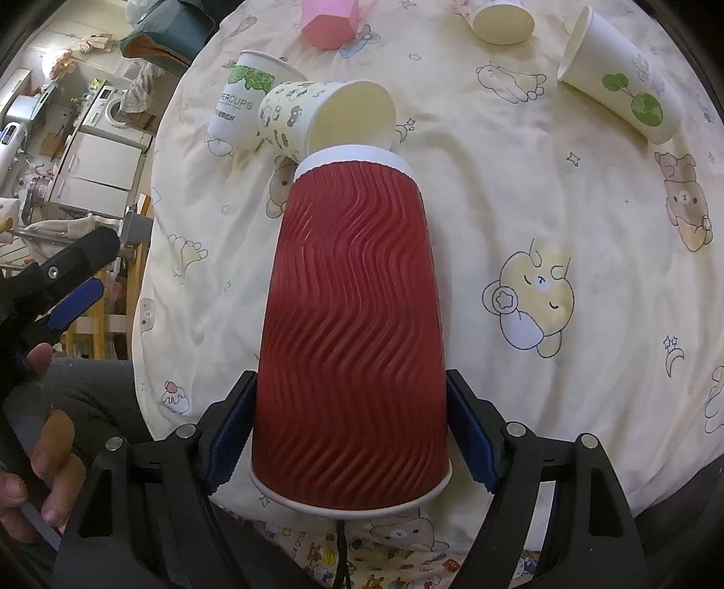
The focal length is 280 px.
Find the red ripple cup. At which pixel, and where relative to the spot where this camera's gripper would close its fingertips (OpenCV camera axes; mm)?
[353, 326], offset (0, -29, -46)

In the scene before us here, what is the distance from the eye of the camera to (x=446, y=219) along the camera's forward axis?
5.39 inches

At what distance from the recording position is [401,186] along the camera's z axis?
0.341 feet

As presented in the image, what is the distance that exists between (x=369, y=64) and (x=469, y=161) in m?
0.135

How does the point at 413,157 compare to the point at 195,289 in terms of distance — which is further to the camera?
the point at 195,289

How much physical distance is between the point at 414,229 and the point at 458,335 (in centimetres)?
5.8

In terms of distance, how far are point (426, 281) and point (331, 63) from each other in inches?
9.30

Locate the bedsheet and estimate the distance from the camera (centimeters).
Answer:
[566, 204], 11.0 centimeters

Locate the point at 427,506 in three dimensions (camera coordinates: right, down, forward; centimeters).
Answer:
(4.5, 12.0, 12.6)

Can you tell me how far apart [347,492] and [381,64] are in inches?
10.69

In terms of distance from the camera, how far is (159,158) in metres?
0.240

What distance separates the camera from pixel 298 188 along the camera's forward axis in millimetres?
107

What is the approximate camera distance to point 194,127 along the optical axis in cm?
24.1

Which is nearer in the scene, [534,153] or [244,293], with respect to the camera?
[534,153]

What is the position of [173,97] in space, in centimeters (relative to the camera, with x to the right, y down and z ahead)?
(-25.9, -29.7, 26.1)

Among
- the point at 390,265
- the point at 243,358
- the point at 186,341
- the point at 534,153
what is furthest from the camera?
the point at 186,341

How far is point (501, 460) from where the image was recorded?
0.063 meters

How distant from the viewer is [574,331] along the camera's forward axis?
10.1 cm

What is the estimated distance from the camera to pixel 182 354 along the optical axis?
193mm
